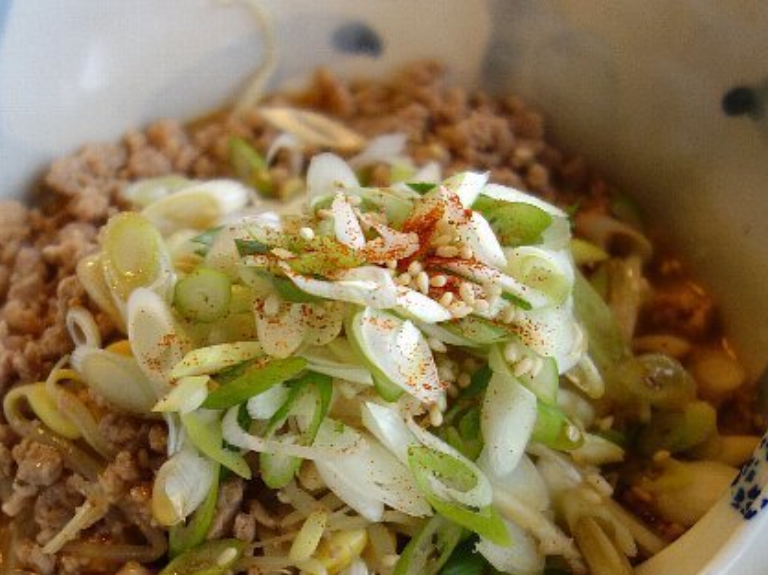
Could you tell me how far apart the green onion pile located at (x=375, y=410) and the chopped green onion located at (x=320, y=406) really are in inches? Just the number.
0.3

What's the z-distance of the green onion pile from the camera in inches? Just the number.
8.8

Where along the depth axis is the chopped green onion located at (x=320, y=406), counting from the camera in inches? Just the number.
8.8

